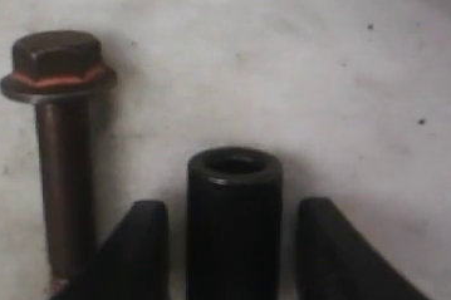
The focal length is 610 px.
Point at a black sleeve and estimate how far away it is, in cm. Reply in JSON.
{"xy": [234, 252], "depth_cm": 11.1}
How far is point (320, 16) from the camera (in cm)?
11.6
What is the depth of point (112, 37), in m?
0.12
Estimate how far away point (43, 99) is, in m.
0.11
